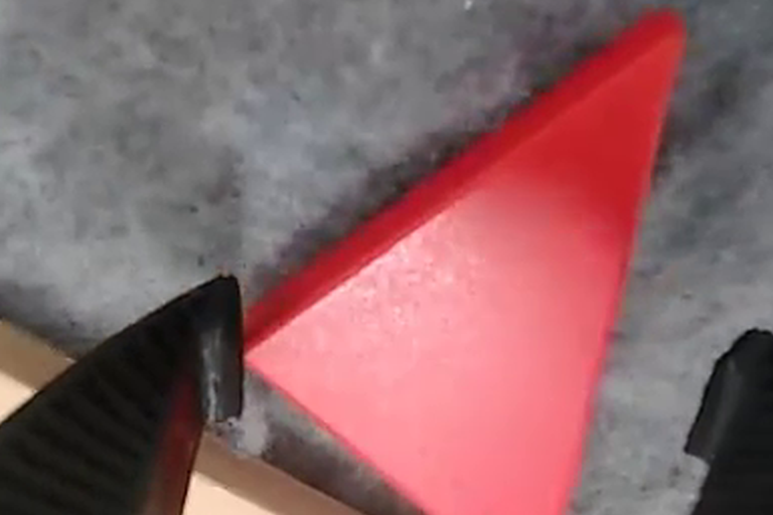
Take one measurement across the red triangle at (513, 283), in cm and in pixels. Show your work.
True span ≈ 3.7 cm
Edge pixels: (340, 241), (619, 310)
Span in pixels = sqrt((619 - 340)^2 + (310 - 241)^2) = 287 px
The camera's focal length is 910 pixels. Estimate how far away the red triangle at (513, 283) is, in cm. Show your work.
Depth = focal length * true span / span in pixels = 910 * 3.7 / 287 = 11.7 cm
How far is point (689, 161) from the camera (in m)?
0.120
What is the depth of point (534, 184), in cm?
11.1
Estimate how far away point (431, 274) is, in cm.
11.8
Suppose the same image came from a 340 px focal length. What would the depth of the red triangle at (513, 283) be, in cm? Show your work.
Depth = focal length * true span / span in pixels = 340 * 3.7 / 287 = 4.4 cm
